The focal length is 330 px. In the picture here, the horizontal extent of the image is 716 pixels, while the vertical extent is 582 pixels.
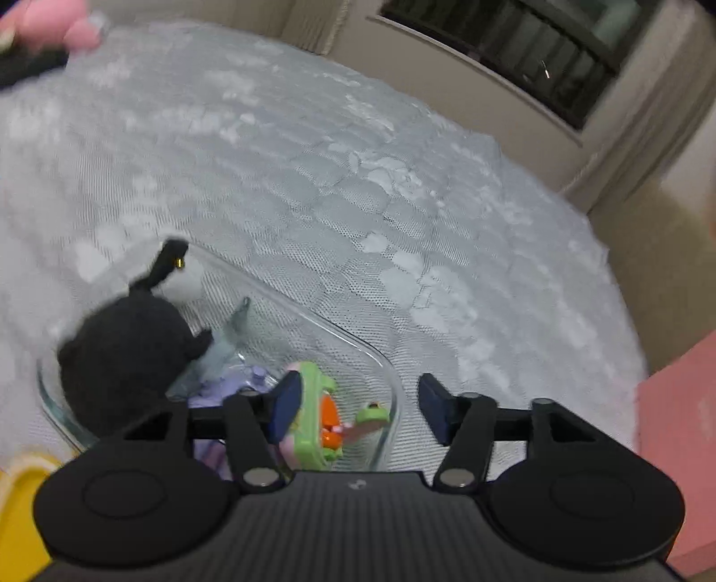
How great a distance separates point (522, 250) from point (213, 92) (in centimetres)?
60.5

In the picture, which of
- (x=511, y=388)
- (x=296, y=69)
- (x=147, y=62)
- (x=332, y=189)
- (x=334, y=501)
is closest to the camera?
(x=334, y=501)

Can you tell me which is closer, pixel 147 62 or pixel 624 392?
pixel 624 392

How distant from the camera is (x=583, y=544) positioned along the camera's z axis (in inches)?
1.30

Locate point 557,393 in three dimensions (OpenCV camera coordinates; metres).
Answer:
(0.229, 0.103, 0.323)

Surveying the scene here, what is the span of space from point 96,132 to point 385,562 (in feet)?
1.653

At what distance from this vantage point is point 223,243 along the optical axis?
0.270m

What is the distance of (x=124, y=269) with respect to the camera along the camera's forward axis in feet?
0.699

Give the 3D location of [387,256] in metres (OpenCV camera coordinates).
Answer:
(0.030, -0.050, 0.344)

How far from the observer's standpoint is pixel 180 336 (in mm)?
153

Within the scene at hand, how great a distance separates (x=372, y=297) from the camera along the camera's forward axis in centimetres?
29.9

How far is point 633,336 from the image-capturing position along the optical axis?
554 mm

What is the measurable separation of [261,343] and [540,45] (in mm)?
2128

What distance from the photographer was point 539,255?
1.742 ft

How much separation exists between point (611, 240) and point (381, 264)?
3.241 feet

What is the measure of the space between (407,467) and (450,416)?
0.142 metres

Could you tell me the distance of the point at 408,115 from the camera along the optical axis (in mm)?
770

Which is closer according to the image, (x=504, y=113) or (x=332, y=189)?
(x=332, y=189)

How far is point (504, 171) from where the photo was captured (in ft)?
2.614

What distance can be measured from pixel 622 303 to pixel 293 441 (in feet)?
2.794

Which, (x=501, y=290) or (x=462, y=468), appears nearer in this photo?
(x=462, y=468)

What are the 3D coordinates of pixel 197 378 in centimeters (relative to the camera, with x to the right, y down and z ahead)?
(-8.5, 3.9, 15.8)

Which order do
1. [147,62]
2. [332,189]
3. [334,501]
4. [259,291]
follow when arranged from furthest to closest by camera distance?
[147,62]
[332,189]
[259,291]
[334,501]
